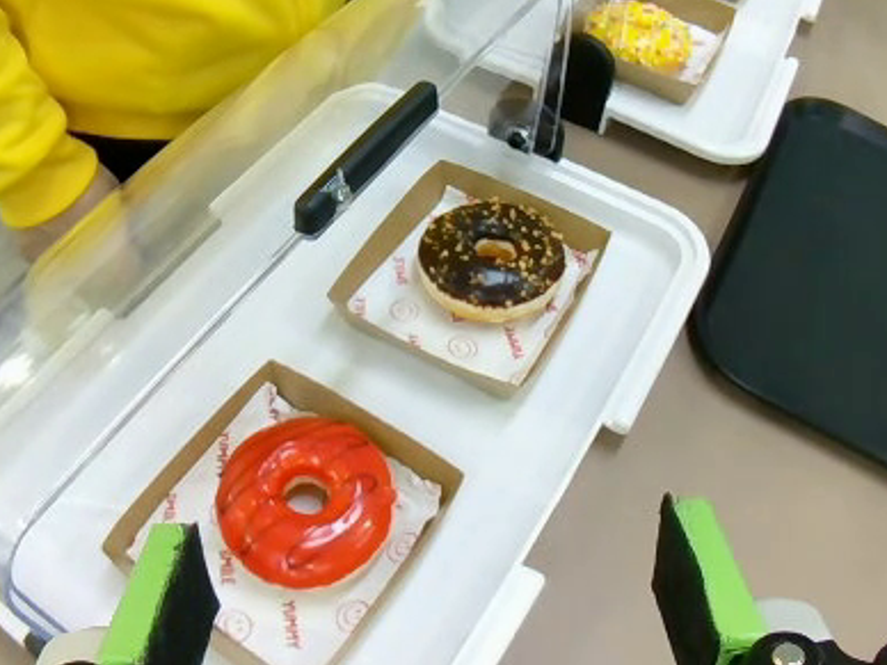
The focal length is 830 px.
### In the frame, is the cardboard holder at 584,234 to the right or to the left of the red-iced donut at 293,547? Format: JSON
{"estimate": "right"}

### if the fingers only open to 60 millimetres, is the red-iced donut too wide for them? Format: JSON
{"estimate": true}

### Pretend the robot grabs the black tray at 862,302 and brings it to the cardboard holder at 584,234. Does the gripper carry it left or right in the frame? Format: JSON
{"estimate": "left"}

### The direction from the red-iced donut to the cardboard holder at 584,234 in the image: down or up? Format: JSON
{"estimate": "up"}

### The black tray at 862,302 remains still. In the picture, must the red-iced donut travel down or up to get to it? Format: JSON
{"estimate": "up"}

